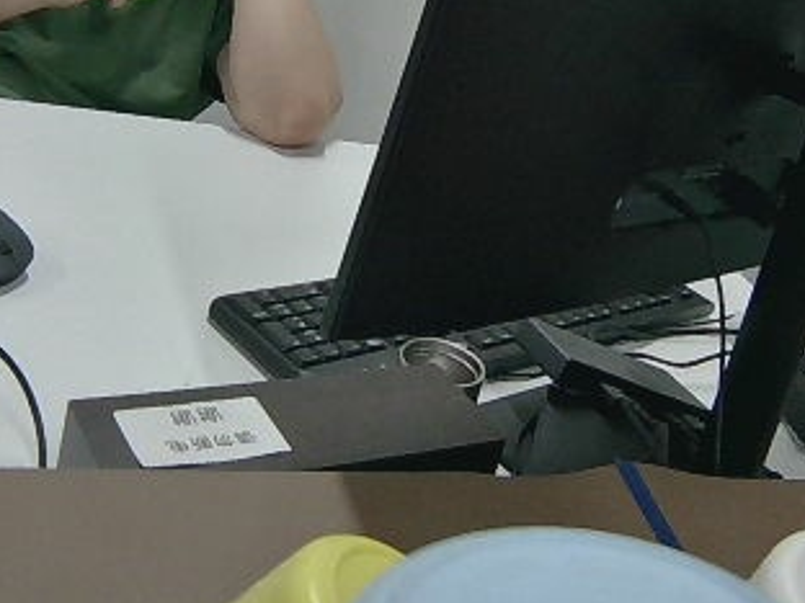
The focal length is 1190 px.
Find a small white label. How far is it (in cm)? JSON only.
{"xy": [202, 431], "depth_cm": 61.0}
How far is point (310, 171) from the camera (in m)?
1.151
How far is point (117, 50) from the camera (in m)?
1.263
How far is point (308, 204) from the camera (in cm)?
107.1
